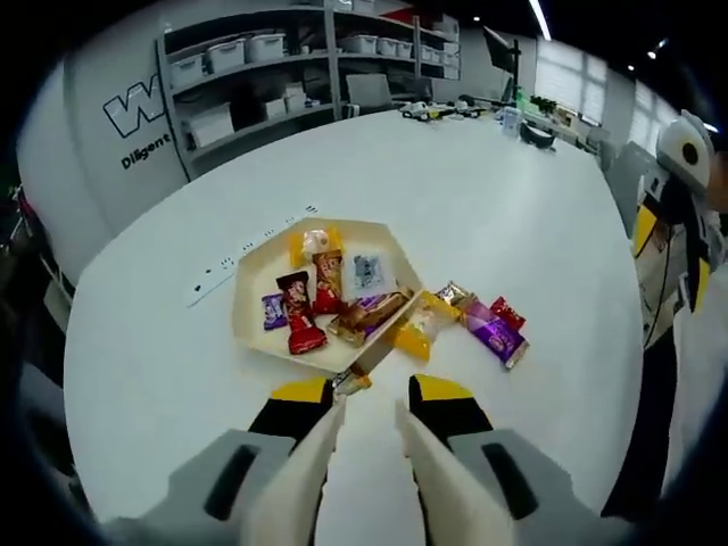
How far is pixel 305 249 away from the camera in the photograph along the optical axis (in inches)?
11.57

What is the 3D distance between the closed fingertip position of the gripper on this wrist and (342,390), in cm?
8.7

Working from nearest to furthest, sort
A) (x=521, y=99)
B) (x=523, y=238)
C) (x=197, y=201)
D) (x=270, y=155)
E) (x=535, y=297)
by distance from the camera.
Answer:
(x=535, y=297) < (x=523, y=238) < (x=197, y=201) < (x=270, y=155) < (x=521, y=99)

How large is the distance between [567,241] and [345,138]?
713 millimetres

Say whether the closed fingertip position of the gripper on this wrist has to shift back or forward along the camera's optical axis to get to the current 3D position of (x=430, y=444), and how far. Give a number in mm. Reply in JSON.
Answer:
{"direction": "back", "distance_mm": 70}

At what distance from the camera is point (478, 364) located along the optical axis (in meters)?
0.20

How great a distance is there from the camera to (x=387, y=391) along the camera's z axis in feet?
0.63

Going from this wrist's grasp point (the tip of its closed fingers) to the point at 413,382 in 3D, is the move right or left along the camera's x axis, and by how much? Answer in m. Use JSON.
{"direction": "right", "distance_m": 0.023}

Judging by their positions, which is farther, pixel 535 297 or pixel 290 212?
pixel 290 212

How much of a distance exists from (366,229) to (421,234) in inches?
3.24

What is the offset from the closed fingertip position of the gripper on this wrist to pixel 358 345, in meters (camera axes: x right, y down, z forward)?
(-0.007, 0.018, 0.093)

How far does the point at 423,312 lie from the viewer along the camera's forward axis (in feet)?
0.75

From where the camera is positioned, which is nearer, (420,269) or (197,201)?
(420,269)

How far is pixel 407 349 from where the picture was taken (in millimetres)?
212

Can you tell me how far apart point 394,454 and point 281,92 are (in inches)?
105.77

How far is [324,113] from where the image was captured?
7.069ft

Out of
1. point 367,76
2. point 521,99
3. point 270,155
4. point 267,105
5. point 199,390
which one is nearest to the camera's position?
point 199,390

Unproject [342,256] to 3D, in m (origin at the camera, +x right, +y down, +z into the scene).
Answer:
(-0.032, -0.019, 0.296)

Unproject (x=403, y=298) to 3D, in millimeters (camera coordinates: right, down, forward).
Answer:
(35, 27, 244)

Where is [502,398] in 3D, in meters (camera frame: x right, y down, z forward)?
(0.124, 0.117, 0.175)

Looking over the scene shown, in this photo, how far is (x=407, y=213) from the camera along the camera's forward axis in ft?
1.24

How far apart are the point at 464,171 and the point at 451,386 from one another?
1.755 ft

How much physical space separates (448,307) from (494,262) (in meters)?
0.11

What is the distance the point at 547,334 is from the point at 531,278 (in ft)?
0.28

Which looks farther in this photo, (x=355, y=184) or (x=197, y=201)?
(x=197, y=201)

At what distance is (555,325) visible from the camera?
0.711 ft

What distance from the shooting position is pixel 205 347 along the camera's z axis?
222 mm
